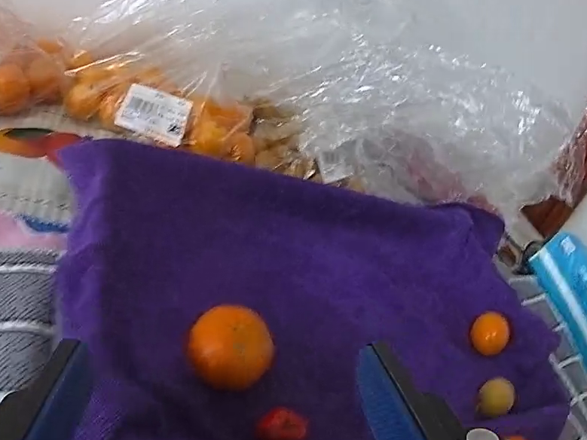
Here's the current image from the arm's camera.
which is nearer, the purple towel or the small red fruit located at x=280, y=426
small red fruit
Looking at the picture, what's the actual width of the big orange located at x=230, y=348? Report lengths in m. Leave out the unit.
0.041
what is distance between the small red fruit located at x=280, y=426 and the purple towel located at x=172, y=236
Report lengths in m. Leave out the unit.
0.135
